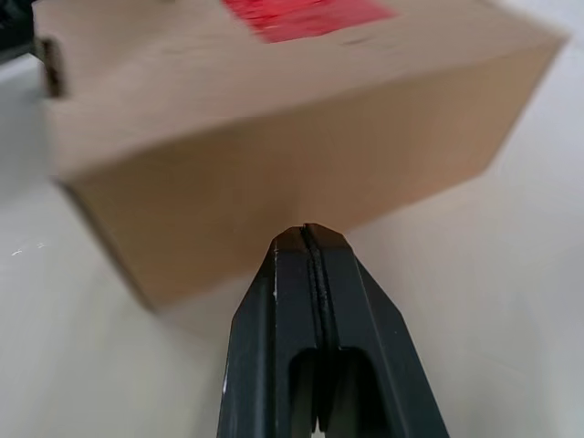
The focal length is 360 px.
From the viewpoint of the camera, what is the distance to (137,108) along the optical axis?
7.6 cm

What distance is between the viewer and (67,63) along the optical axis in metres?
0.09

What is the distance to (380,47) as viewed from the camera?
0.315 ft

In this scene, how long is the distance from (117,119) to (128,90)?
11 mm

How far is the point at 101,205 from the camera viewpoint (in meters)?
0.07

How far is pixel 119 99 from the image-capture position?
78 millimetres

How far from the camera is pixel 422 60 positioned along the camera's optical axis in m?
0.09

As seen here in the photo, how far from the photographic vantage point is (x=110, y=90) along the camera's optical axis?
0.08 m

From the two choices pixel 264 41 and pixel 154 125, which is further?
pixel 264 41

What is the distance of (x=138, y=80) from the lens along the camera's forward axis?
3.29 inches

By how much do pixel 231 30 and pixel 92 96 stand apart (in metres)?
0.04

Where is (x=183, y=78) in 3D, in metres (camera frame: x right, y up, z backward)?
(-0.023, 0.031, -0.082)

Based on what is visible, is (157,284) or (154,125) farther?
(157,284)

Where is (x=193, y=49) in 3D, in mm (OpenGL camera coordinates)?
(-24, 42, -92)

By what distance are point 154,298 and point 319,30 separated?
3.60 inches

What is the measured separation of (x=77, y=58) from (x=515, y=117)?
0.14 meters

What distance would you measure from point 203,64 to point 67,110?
0.03 m

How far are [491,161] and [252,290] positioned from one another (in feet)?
0.41

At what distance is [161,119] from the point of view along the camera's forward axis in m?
0.07

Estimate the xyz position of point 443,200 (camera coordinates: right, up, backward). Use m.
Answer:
(0.061, 0.006, -0.141)
